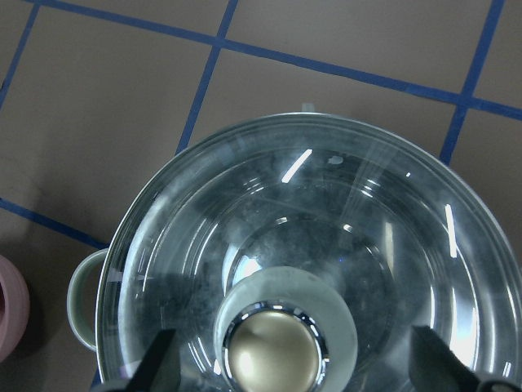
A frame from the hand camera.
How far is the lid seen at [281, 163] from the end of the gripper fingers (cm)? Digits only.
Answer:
12
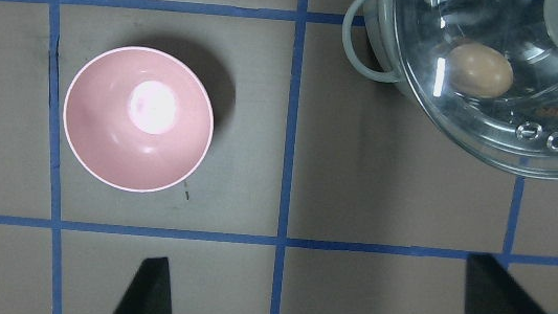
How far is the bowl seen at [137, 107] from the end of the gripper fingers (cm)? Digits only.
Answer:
36
